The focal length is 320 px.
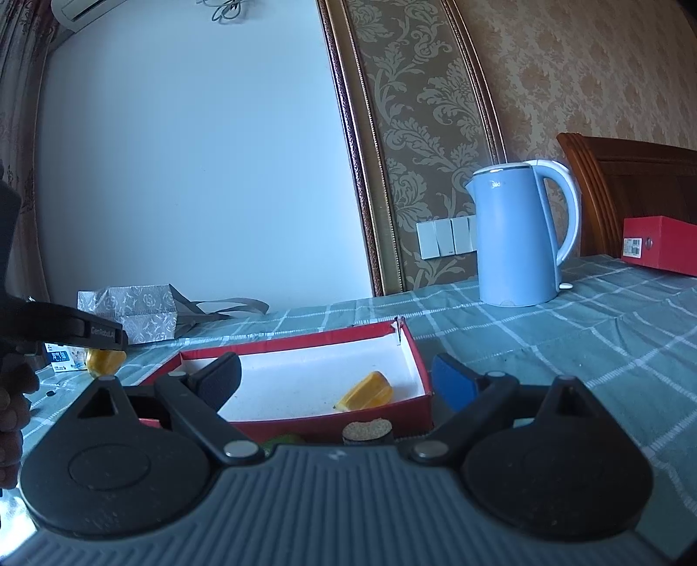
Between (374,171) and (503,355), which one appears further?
(374,171)

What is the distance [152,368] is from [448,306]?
51.7 centimetres

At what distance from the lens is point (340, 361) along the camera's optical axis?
0.392m

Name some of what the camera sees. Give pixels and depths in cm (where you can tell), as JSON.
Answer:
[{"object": "tray", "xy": [409, 348]}, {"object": "blue kettle", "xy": [518, 235], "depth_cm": 45.8}, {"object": "green fruit", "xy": [281, 440]}, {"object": "red box", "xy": [657, 246]}, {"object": "cork-topped small jar", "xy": [365, 431], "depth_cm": 20.5}]

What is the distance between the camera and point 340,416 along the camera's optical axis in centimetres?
22.4

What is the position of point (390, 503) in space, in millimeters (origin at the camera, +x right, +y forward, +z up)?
(9, 43, -36)

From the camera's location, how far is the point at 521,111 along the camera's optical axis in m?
0.755

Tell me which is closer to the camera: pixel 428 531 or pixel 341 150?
pixel 428 531

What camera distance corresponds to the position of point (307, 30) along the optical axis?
0.755 meters

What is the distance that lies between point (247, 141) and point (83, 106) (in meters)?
0.774

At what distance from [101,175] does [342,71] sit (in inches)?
33.86

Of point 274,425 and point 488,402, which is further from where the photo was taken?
point 274,425

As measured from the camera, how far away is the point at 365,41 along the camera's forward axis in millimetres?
707

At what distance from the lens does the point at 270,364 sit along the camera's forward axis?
1.357ft

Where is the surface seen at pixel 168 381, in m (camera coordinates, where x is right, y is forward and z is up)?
(-0.048, 0.082, -0.030)

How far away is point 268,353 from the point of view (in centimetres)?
42.0

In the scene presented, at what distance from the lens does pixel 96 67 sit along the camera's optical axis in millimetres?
804

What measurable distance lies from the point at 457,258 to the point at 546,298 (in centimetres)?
33.3
